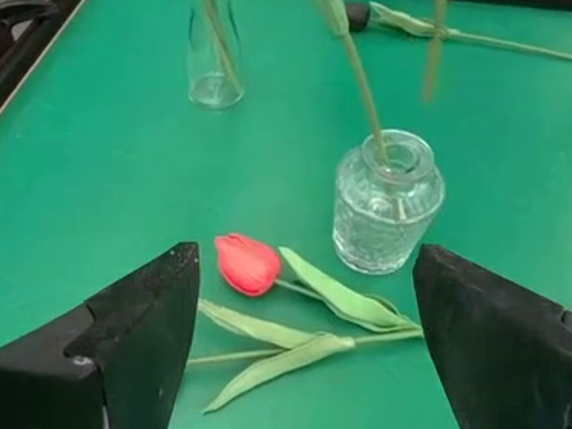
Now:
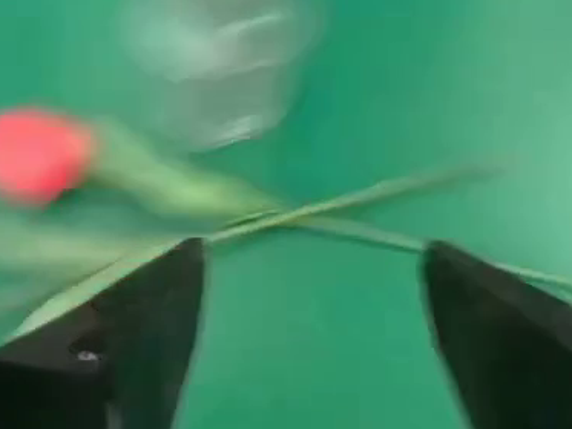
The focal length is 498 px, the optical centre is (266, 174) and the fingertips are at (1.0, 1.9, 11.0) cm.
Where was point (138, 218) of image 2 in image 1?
[313, 317]
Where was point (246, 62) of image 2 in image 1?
[410, 216]
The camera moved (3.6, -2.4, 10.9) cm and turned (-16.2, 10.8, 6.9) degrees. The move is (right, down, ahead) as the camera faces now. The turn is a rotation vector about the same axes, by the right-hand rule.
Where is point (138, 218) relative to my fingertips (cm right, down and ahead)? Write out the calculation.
Match in image 1: (313, 317)
Lens distortion: small
With the camera's turn undone = (313, 317) rotated by (16.2, -10.8, -6.9) degrees = (226, 171)
Disparity in x = 226 − 138 = 88 px
Pixels from centre = 226 − 266 = -40 px
Depth = (focal length × move right − pixels from centre × move ahead) / disparity = (498 × 3.6 − (-40) × 10.9) / 88 = (1792.8 − (-436)) / 88 = 2228.8 / 88 = 25.3 cm
Right of the camera = (x − centre x) × depth / focal length = (138 − 266) × 25.3 / 498 = -6.5 cm
Down from the camera = (y − centre y) × depth / focal length = (218 − 174) × 25.3 / 498 = 2.2 cm
Offset = (right, down, depth) − fingertips = (-6.5, 2.2, 25.3) − (1.0, 1.9, 11.0) = (-7.5, 0.3, 14.3) cm
Would the fingertips close on that exact spot? no
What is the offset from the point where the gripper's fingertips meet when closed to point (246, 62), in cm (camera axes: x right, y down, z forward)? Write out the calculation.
Match in image 1: (410, 216)
Lens distortion: small
With the camera's turn undone = (410, 216) rotated by (16.2, -10.8, -6.9) degrees = (309, 63)
Disparity in x = 309 − 246 = 63 px
Pixels from centre = 309 − 266 = 43 px
Depth = (focal length × move right − pixels from centre × move ahead) / disparity = (498 × 3.6 − 43 × 10.9) / 63 = (1792.8 − 468.7) / 63 = 1324.1 / 63 = 21.0 cm
Right of the camera = (x − centre x) × depth / focal length = (246 − 266) × 21.0 / 498 = -0.8 cm
Down from the camera = (y − centre y) × depth / focal length = (62 − 174) × 21.0 / 498 = -4.7 cm
Offset = (right, down, depth) − fingertips = (-0.8, -4.7, 21.0) − (1.0, 1.9, 11.0) = (-1.8, -6.6, 10.0) cm
Would the fingertips close on that exact spot? no
